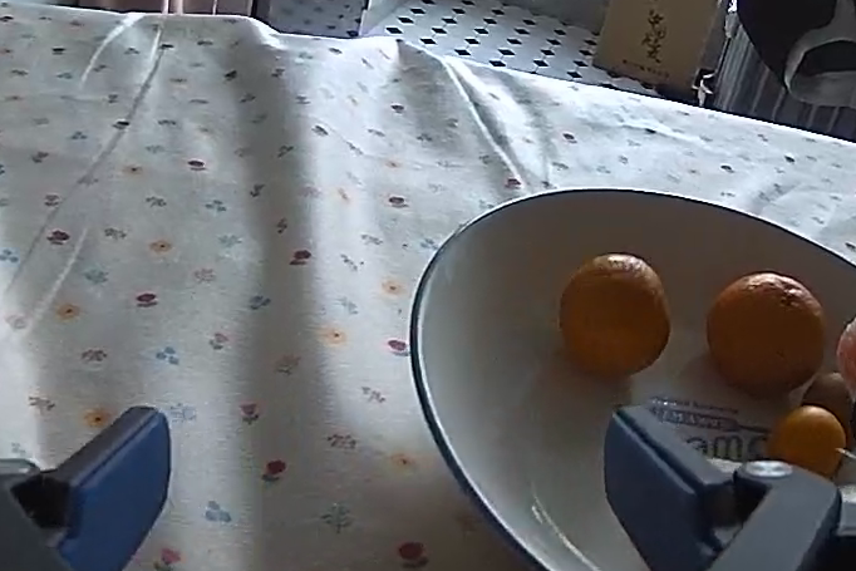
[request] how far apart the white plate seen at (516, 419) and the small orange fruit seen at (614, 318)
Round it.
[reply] 4 cm or so.
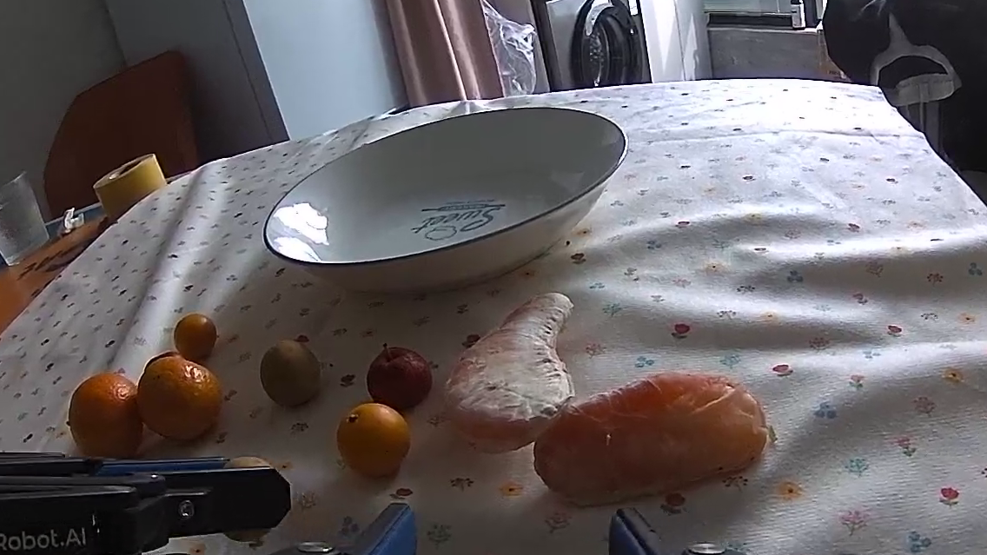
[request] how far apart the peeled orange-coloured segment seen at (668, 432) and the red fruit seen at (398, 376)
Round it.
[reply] 11 cm or so.
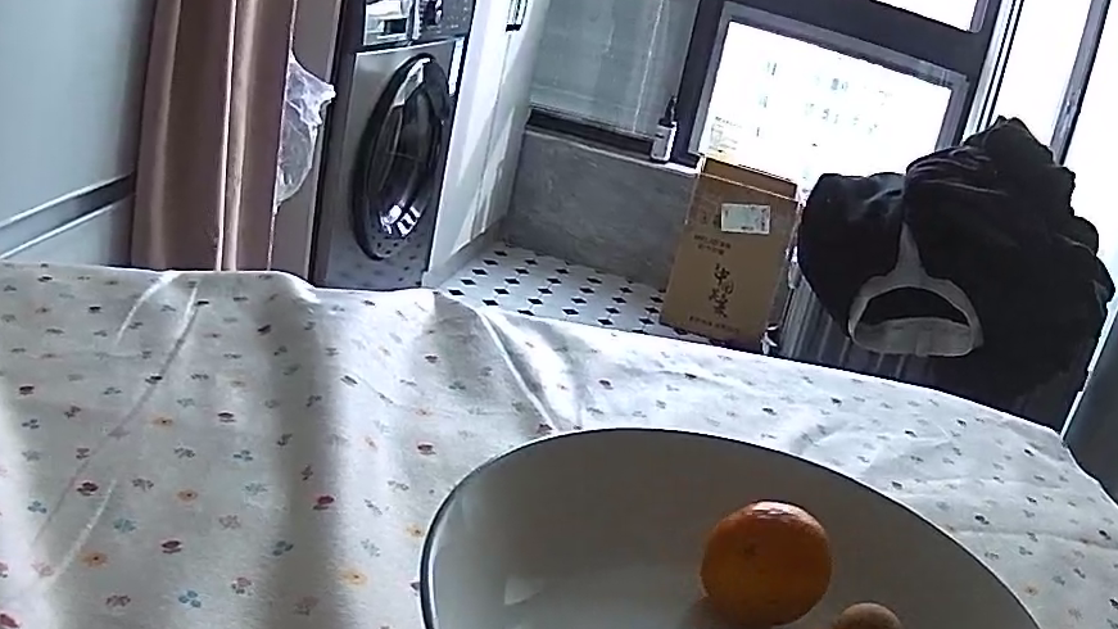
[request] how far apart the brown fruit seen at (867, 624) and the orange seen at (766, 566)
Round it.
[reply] 4 cm or so.
